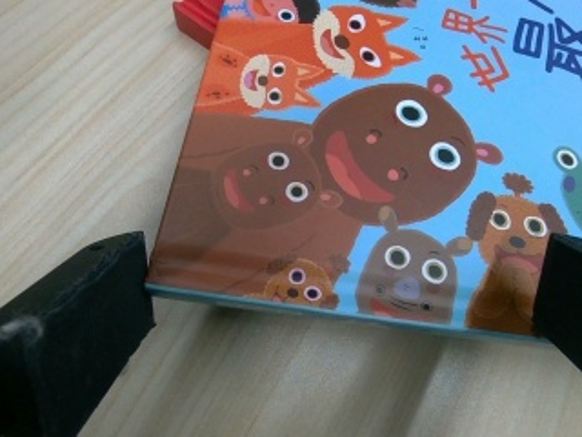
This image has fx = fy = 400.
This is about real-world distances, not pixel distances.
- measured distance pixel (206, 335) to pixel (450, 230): 0.075 m.
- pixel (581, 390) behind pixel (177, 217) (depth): 0.037 m.
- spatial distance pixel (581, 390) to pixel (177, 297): 0.129 m.
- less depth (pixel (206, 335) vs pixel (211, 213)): Pixel (211, 213).
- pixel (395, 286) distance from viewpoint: 0.083 m.
